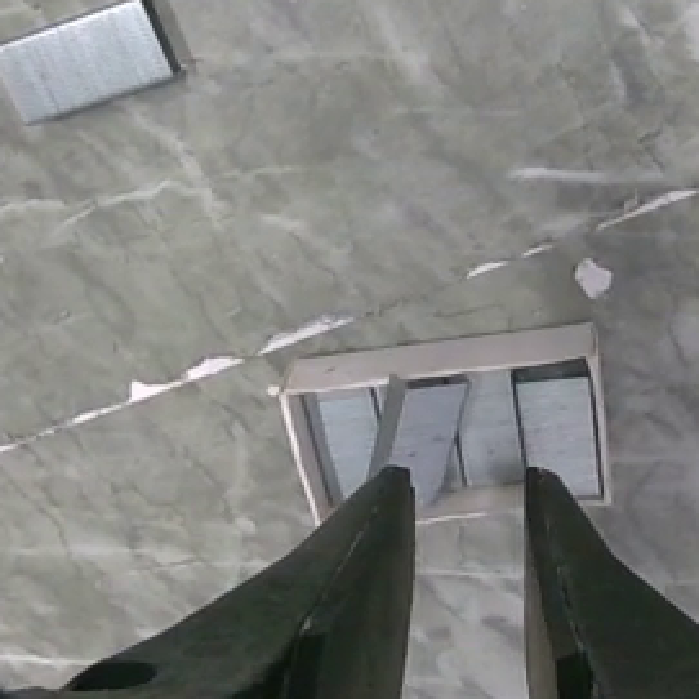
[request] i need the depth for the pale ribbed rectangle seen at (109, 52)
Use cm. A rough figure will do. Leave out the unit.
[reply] 16
